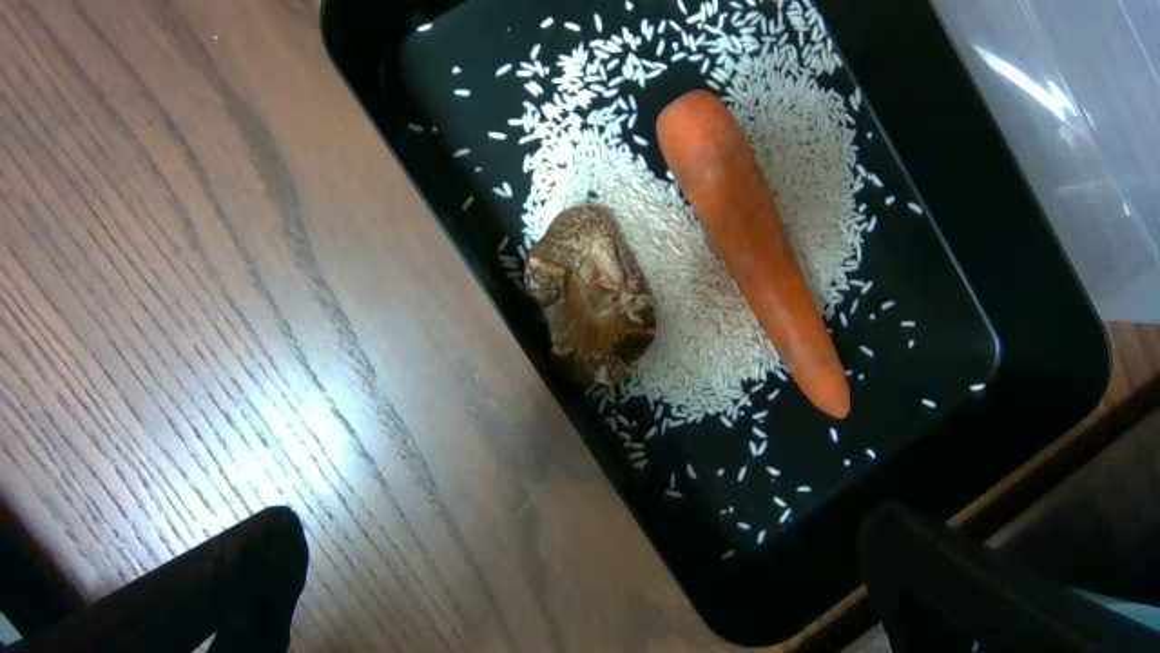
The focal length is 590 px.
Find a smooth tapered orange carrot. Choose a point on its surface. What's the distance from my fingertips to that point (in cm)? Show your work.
Where the fingertips would meet: at (579, 535), depth ≈ 9.5 cm
Smooth tapered orange carrot: at (707, 147), depth ≈ 20.9 cm
Ahead = object depth − fingertip depth = 20.9 − 9.5 = 11.4 cm
Right of the fingertips ≈ 4.5 cm
Down from the fingertips ≈ -9.7 cm
Straight-line distance = √(ahead² + right² + down²) = √(11.4² + 4.5² + (-9.7)²) = 15.6 cm
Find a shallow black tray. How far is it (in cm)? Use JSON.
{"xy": [992, 298], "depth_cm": 25.1}
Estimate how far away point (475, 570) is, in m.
0.235
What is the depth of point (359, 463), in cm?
22.7
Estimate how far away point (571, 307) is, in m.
0.213
